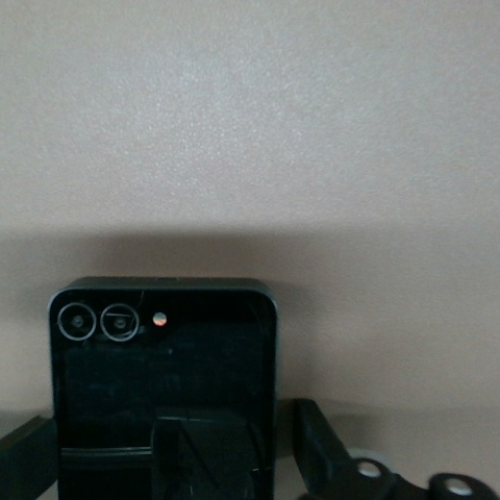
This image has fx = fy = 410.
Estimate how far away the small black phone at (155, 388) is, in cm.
12.6
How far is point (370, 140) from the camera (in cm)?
12.6
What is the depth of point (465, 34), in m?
0.120
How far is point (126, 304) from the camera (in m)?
0.121
